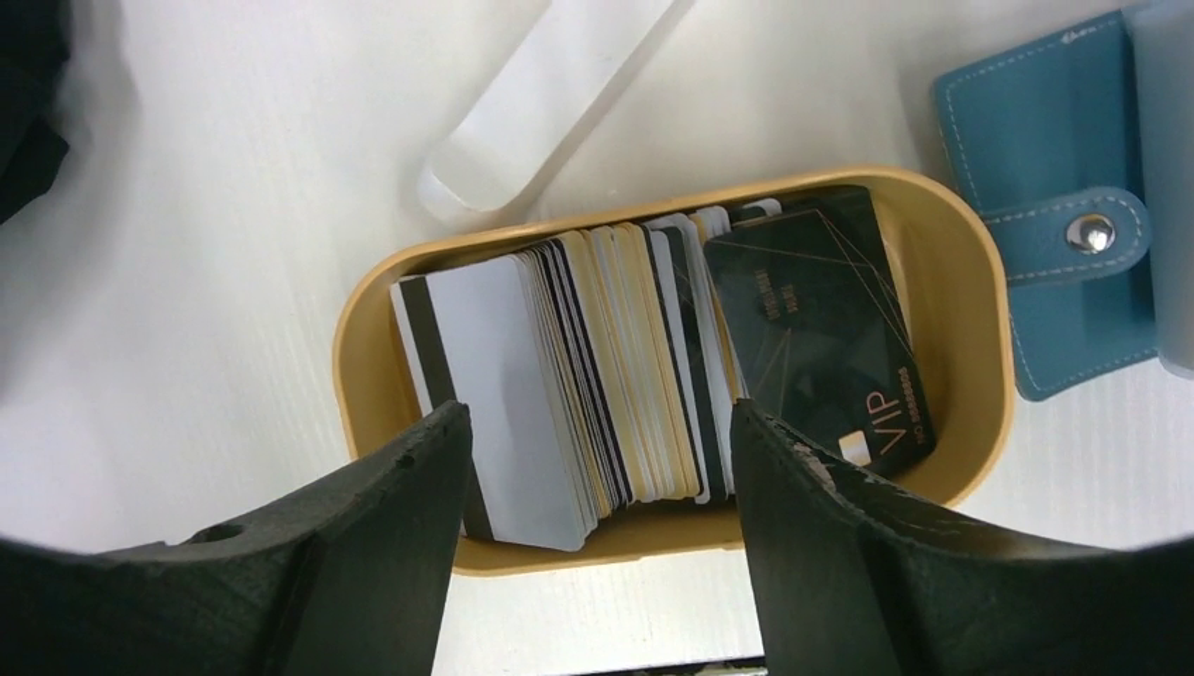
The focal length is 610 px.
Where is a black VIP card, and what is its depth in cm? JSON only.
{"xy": [797, 264], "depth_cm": 17.6}
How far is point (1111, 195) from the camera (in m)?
0.147
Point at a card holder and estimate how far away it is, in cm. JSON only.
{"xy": [1038, 104], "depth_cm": 17.7}
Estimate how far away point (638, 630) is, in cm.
23.0
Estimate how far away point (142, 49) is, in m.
0.215
